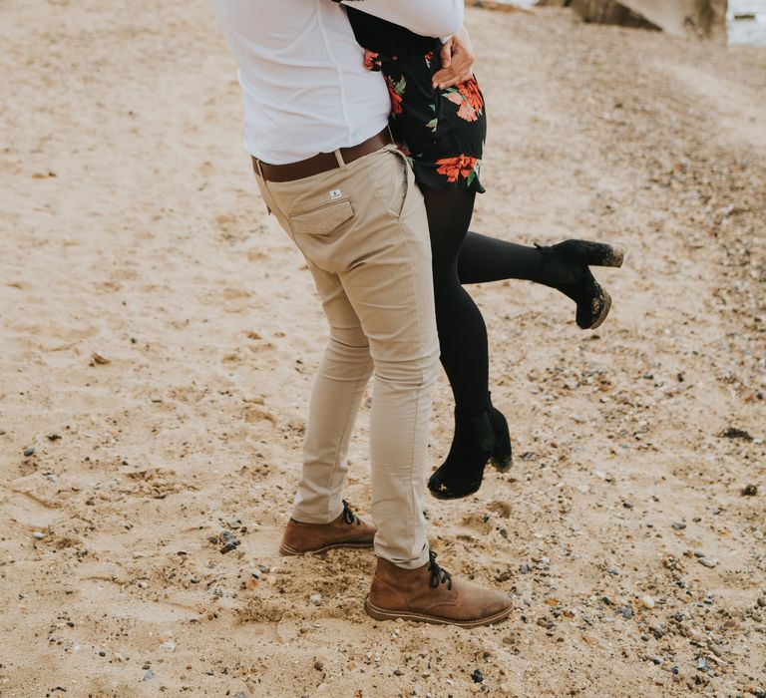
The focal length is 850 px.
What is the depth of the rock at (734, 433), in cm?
341.4
